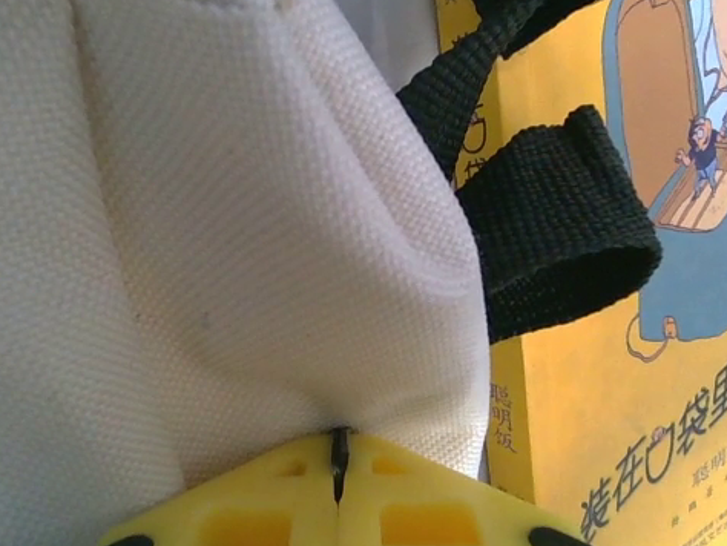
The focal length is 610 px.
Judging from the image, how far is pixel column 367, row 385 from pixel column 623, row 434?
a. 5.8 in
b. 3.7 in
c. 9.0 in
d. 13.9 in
b.
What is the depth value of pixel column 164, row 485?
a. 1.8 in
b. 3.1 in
b.
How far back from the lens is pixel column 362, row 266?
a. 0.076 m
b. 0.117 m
a.
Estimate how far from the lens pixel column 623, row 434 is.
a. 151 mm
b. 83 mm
a.
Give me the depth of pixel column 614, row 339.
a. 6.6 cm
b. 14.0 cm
b.
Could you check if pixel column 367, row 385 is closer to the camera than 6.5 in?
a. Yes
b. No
a.
